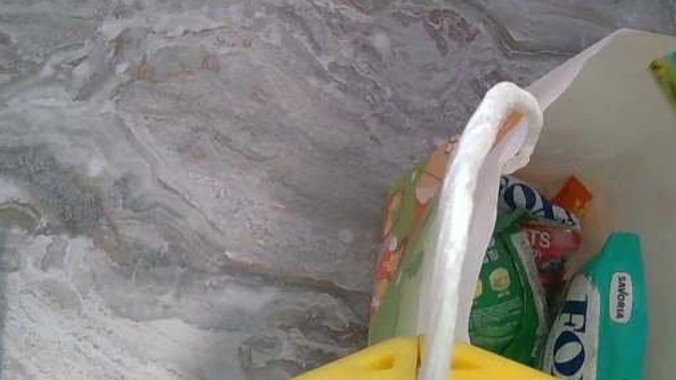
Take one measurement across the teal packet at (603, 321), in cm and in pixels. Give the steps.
True size ≈ 4.4 cm
Edge pixels: (555, 319), (647, 324)
Size in pixels = sqrt((647 - 555)^2 + (324 - 319)^2) = 92 px
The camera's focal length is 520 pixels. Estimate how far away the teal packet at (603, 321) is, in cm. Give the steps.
Depth = focal length * true size / size in pixels = 520 * 4.4 / 92 = 24.9 cm
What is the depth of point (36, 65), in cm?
35.8
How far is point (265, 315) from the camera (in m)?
0.357
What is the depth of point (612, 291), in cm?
25.0
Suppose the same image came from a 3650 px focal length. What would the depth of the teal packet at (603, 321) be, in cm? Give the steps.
Depth = focal length * true size / size in pixels = 3650 * 4.4 / 92 = 174.6 cm
